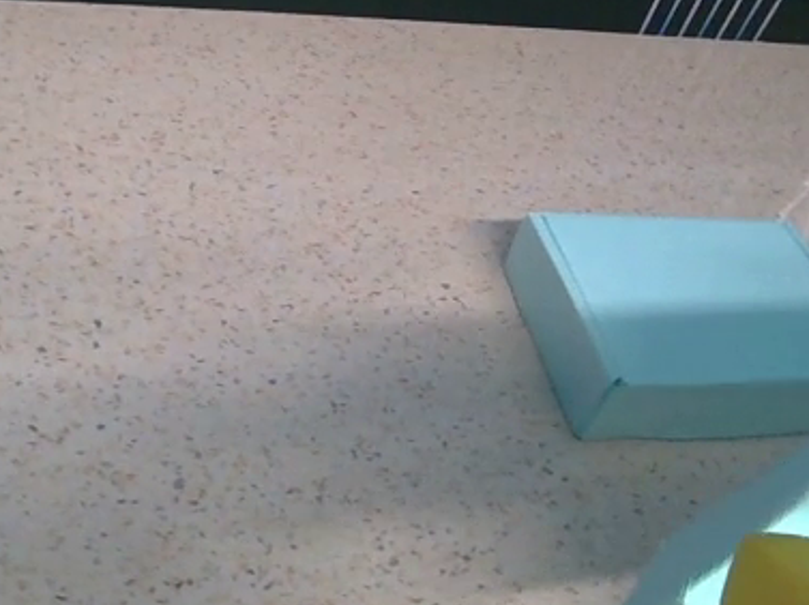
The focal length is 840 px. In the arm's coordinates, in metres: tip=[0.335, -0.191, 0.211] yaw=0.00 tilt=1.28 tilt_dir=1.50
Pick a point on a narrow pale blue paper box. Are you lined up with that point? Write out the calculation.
Narrow pale blue paper box: pixel (677, 327)
Spot straight below the gripper: below the image
Error right in the image ≈ 0.197 m
Error up in the image ≈ 0.202 m
Image right, in the arm's axes = (cos(yaw), sin(yaw)) = (cos(0.00), sin(0.00)) = (1.000, 0.000)
Image up, in the arm's axes = (-sin(yaw), cos(yaw)) = (0.000, 1.000)
Move = error right × image right + error up × image up = 0.197 × (1.000, 0.000) + 0.202 × (0.000, 1.000) = (0.197, 0.202) m
Target = tip + move = (0.335, -0.191) + (0.197, 0.202) = (0.532, 0.011) m
Length of the move = √(0.197² + 0.202²) = 0.282 m
Lined up (within 0.02 m)? 0.282 ≥ 0.02, so no
